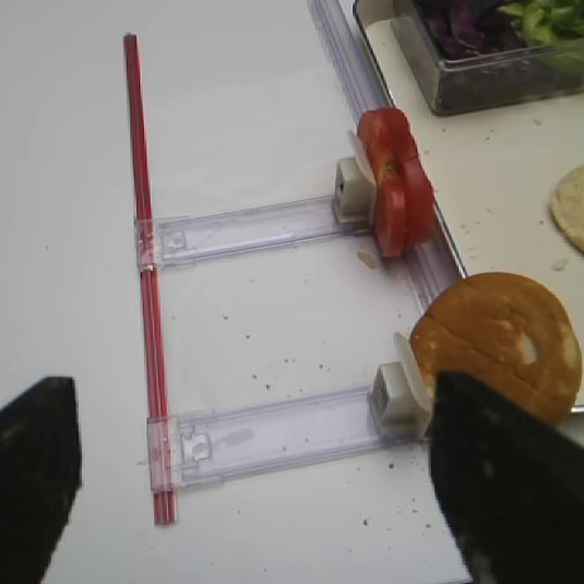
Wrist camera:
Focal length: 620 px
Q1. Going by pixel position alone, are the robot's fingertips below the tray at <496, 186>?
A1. Yes.

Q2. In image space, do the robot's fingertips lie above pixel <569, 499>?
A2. Yes.

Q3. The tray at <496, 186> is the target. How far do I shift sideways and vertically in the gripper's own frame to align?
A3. Shift 6.5 inches to the right and 1.0 inches down.

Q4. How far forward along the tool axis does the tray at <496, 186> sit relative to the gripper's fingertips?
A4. 11.8 inches in the pointing direction.

